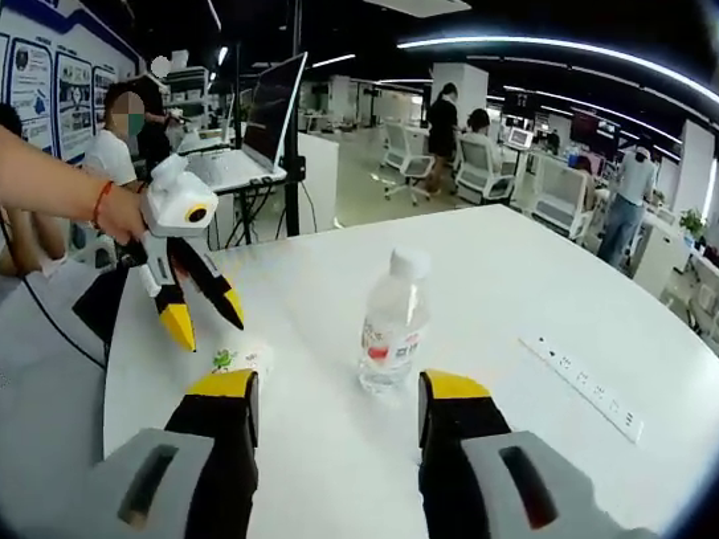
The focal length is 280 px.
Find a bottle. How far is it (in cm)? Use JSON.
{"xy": [392, 323], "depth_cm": 22.5}
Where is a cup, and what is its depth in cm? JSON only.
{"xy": [236, 360], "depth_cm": 24.9}
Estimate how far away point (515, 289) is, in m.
0.46
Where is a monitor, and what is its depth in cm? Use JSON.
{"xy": [265, 111], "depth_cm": 59.3}
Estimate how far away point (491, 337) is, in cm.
35.8
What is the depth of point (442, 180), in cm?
341.9
